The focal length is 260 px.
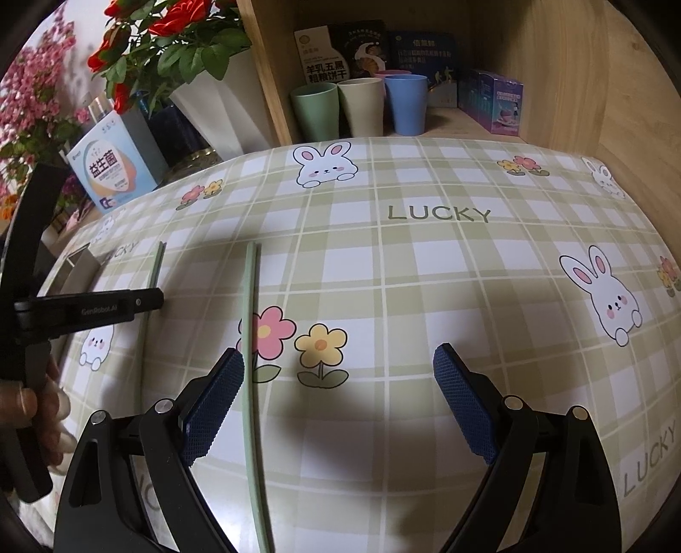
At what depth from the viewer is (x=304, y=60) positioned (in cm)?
37.3

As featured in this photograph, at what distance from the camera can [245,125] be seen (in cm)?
32.7

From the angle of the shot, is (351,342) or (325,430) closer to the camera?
(325,430)

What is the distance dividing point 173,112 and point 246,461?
0.690 meters

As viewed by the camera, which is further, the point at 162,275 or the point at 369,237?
the point at 162,275

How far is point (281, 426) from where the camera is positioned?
0.123 metres

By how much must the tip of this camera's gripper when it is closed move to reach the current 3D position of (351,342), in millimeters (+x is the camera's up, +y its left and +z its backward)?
(2, -8, -19)

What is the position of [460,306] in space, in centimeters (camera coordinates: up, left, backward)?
(-1.5, -7.6, -14.9)

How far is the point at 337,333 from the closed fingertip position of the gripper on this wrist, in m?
0.025

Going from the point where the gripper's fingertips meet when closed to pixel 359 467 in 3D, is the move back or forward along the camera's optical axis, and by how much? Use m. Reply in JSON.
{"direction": "back", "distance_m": 0.026}

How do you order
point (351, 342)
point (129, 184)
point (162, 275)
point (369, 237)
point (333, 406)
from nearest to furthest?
point (333, 406)
point (351, 342)
point (369, 237)
point (162, 275)
point (129, 184)

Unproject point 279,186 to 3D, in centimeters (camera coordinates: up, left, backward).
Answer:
(10.9, 6.4, -28.1)

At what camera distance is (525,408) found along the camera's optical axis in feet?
0.198

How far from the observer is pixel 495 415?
61 mm

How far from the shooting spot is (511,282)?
15.1cm

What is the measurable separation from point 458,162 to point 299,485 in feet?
1.073

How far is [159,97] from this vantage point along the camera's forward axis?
0.231m

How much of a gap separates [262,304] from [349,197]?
13.2cm

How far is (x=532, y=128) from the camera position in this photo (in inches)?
11.81

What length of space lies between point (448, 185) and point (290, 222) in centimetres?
15.8

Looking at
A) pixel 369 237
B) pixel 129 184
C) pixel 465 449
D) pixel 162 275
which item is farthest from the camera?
pixel 129 184

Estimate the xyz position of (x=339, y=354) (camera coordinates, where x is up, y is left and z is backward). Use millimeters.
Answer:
(-40, -2, -145)

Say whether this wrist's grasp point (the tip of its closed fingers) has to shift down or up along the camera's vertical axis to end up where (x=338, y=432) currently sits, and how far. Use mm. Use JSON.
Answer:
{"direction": "down", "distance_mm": 39}

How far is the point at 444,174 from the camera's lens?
0.803 feet

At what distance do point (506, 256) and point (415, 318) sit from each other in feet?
0.296

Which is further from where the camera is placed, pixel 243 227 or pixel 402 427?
pixel 243 227

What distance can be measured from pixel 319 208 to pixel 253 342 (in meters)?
0.137
